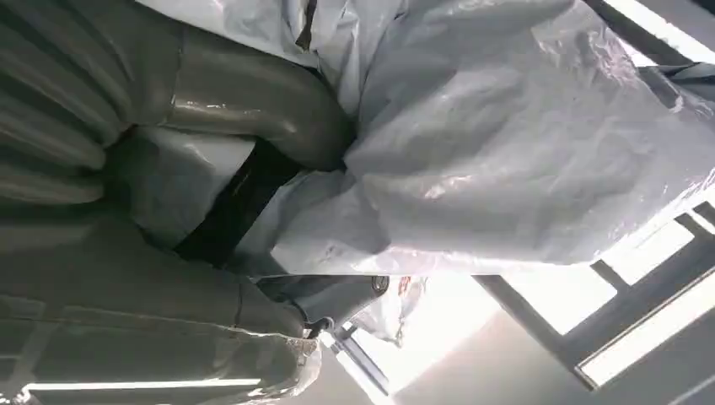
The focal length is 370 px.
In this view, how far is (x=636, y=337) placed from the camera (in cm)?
216.8

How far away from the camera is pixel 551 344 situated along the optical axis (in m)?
2.34

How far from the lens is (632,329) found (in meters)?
2.16

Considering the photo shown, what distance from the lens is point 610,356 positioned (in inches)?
87.68

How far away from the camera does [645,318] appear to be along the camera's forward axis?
213.4 centimetres

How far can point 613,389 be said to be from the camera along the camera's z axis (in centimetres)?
220.3

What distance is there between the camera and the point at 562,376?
230.9cm

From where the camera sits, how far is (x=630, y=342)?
2.18m
